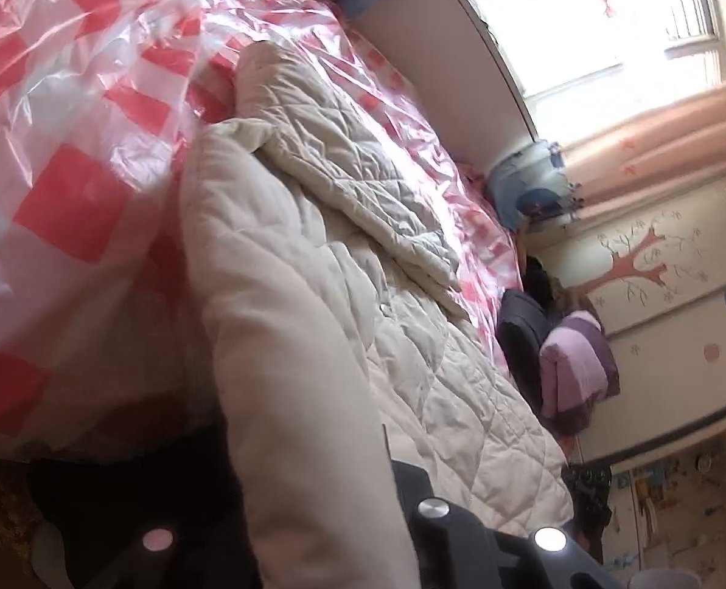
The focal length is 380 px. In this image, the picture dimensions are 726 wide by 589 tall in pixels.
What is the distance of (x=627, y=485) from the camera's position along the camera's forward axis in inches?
49.91

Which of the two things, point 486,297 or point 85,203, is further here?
point 486,297

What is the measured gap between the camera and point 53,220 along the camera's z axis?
4.62 inches

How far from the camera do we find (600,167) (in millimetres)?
1399

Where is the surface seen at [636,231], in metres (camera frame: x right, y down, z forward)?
(1.531, -0.414, 1.694)

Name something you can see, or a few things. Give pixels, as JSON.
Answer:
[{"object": "red-and-white checked plastic sheet", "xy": [17, 180]}, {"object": "large cream quilted coat", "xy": [352, 315]}, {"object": "window", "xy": [596, 17]}]

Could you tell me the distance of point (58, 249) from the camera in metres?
0.12

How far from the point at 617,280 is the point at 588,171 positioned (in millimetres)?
630

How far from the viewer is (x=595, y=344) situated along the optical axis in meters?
0.95

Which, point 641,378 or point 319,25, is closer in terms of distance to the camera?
point 319,25

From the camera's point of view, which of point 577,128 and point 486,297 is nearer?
point 486,297

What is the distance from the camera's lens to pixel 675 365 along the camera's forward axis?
1287 millimetres

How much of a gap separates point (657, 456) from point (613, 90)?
166.4 centimetres

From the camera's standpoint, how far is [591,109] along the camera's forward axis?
51.94 inches

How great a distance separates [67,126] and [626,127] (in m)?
1.83

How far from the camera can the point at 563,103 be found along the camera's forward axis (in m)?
1.39

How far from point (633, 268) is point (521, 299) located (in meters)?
1.06

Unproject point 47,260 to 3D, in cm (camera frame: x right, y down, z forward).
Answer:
(-12.6, -1.9, 11.2)
